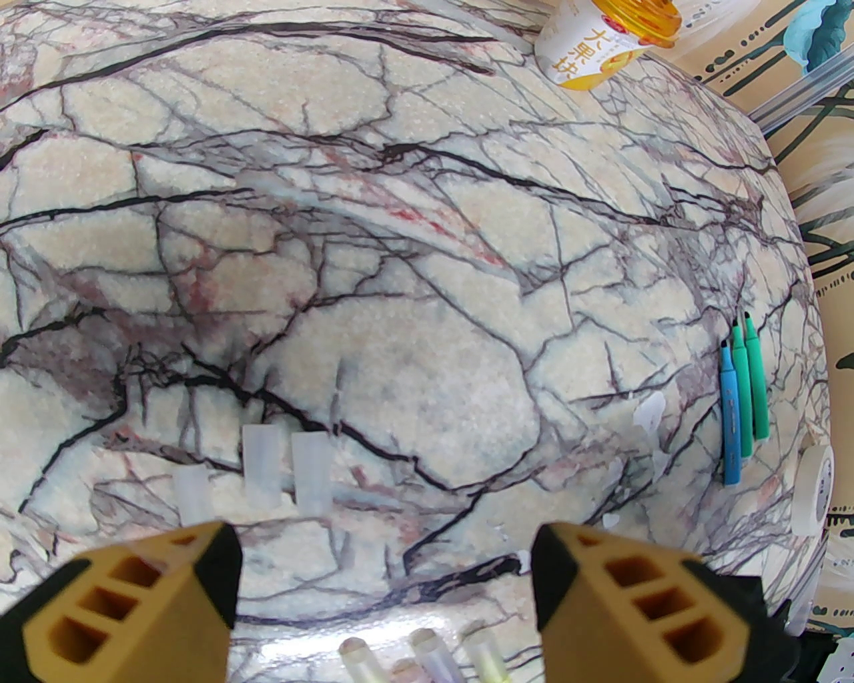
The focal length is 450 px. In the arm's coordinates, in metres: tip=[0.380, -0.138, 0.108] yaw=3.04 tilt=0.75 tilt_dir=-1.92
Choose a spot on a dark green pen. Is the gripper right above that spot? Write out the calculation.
Dark green pen: pixel (739, 352)
Going straight down, the gripper lands at: (314, 487)
Error right in the image ≈ 0.336 m
Error up in the image ≈ 0.068 m
Image right, in the arm's axes = (cos(yaw), sin(yaw)) = (cos(3.04), sin(3.04)) = (-0.995, 0.101)
Image up, in the arm's axes = (-sin(yaw), cos(yaw)) = (-0.101, -0.995)
Move = error right × image right + error up × image up = 0.336 × (-0.995, 0.101) + 0.068 × (-0.101, -0.995) = (-0.341, -0.034) m
Goal = tip + move = (0.380, -0.138) + (-0.341, -0.034) = (0.039, -0.172) m
Distance to move = √((-0.341)² + (-0.034)²) = 0.343 m
Lined up (within 0.02 m)? 0.343 ≥ 0.02, so no
